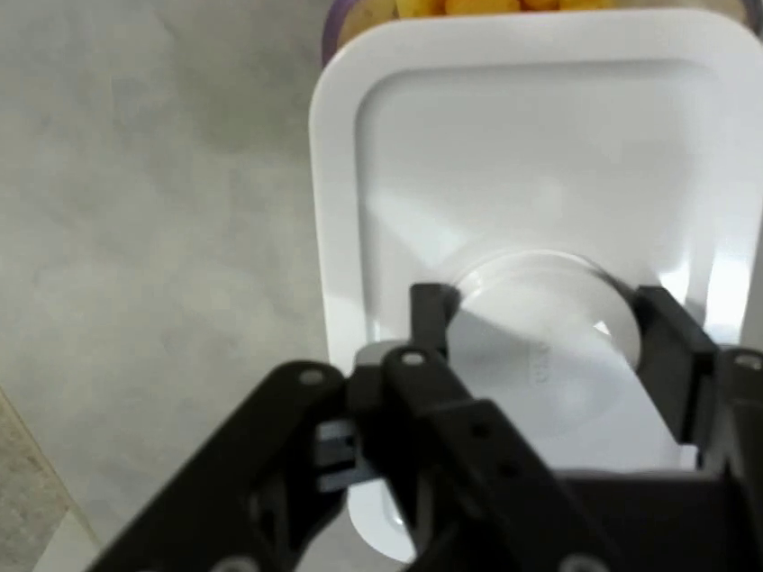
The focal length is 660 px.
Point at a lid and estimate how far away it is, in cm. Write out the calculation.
Location: (531, 148)
Edges: (317, 240), (758, 240)
Apparent size = 758 - 317 = 441 px
Real size ~ 11.2 cm
Depth = focal length * real size / apparent size = 660 * 11.2 / 441 = 16.8 cm
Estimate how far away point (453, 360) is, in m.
0.169
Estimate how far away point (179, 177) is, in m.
0.358
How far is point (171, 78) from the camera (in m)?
0.328
